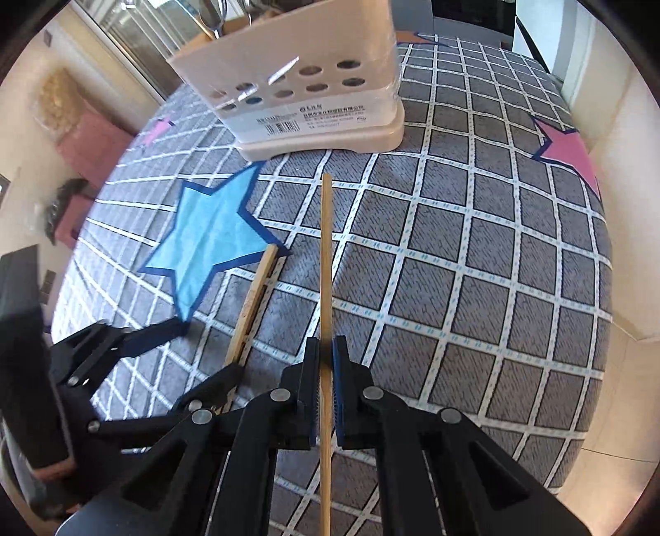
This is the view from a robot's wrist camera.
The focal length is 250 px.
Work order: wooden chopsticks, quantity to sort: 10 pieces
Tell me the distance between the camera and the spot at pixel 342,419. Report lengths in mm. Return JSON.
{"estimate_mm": 69}

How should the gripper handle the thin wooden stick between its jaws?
Hold it with light, even pressure so that the thin wood doesn't snap.

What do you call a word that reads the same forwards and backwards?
A word that reads the same in both directions is called a palindrome.

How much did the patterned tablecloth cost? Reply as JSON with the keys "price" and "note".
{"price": null, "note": "The photo can't show what the tablecloth cost."}

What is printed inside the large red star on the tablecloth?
The large star is blue, and it looks plain inside.

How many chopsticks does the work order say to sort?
The work order says to sort 10 pieces.

